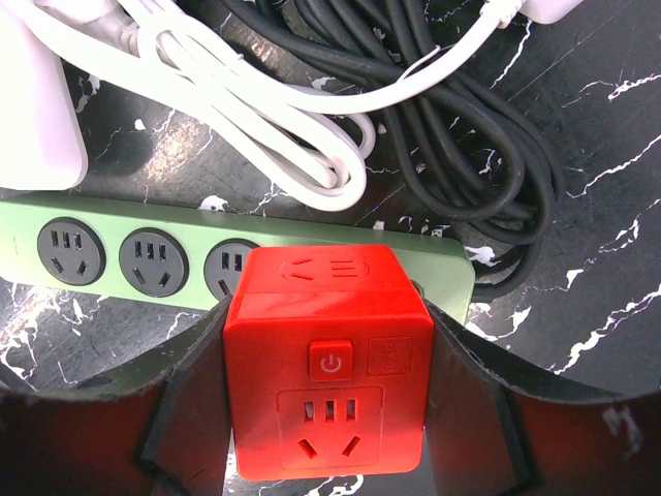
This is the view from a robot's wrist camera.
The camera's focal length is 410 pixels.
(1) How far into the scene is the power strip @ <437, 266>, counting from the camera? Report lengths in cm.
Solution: About 18.5 centimetres
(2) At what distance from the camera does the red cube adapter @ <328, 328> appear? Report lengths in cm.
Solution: About 10.6 centimetres
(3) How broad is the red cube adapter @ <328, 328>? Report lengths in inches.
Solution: About 2.1 inches
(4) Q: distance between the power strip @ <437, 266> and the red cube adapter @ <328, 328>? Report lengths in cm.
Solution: About 9.3 centimetres
